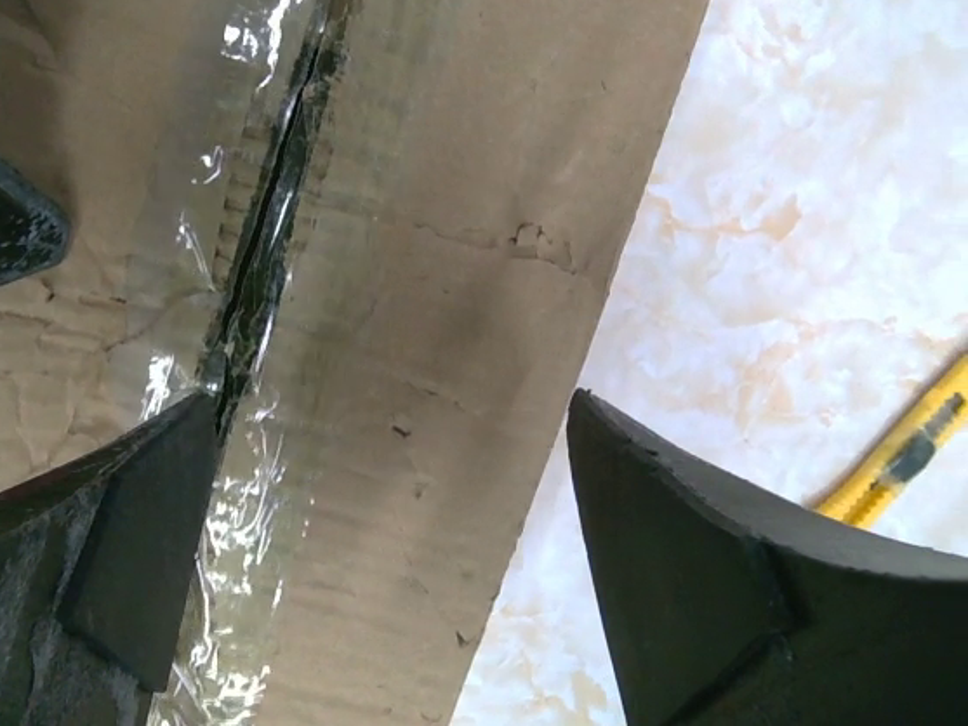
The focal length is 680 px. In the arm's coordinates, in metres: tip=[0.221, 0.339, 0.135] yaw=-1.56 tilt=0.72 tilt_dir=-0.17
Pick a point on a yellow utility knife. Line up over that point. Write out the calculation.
Yellow utility knife: pixel (904, 452)
Spot straight below the gripper: (382, 381)
Gap right in the image ≈ 0.256 m
Gap up in the image ≈ -0.070 m
Image right, in the arm's axes = (cos(yaw), sin(yaw)) = (cos(-1.56), sin(-1.56)) = (0.011, -1.000)
Image up, in the arm's axes = (-sin(yaw), cos(yaw)) = (1.000, 0.011)
Move = gap right * image right + gap up * image up = 0.256 * (0.011, -1.000) + (-0.070) * (1.000, 0.011) = (-0.067, -0.257) m
New position = tip + move = (0.221, 0.339) + (-0.067, -0.257) = (0.154, 0.082) m
Distance to move = sqrt((-0.067)^2 + (-0.257)^2) = 0.266 m
Lined up to begin with (within 0.02 m)? 0.266 >= 0.02, so no
